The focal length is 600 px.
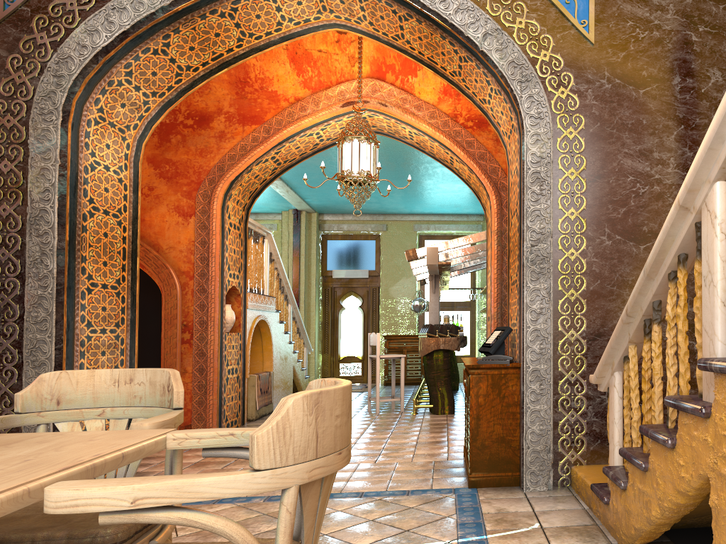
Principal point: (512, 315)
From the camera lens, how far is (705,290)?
259 centimetres

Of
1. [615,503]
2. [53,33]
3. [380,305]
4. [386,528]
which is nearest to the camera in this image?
[615,503]

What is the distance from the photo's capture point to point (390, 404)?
11.2 meters

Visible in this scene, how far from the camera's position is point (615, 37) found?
205 inches

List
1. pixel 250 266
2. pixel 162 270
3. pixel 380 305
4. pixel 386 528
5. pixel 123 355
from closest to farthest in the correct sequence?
pixel 386 528
pixel 123 355
pixel 162 270
pixel 250 266
pixel 380 305

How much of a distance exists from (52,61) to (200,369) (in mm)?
4157

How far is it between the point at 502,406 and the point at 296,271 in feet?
37.1

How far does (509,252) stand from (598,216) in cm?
118

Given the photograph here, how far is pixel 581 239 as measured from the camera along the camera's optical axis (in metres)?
5.13

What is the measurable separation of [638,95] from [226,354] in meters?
6.22

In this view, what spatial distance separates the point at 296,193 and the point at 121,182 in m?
8.03

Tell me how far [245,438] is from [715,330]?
1.81m

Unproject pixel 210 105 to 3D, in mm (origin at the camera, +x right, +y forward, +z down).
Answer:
(-3947, 7909, -2754)

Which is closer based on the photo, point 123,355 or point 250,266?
point 123,355

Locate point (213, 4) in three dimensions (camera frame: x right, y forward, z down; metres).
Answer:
(-2.50, 5.02, -2.58)

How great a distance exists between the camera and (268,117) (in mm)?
7999

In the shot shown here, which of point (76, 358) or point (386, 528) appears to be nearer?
point (386, 528)

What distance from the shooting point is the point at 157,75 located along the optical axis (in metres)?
5.38

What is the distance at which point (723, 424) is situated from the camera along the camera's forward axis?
2298 millimetres

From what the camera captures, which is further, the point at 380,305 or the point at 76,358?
the point at 380,305

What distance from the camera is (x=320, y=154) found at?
10.5 metres

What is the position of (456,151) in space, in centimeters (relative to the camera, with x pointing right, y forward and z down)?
(-75, 821, -223)

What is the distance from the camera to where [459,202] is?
14.5m
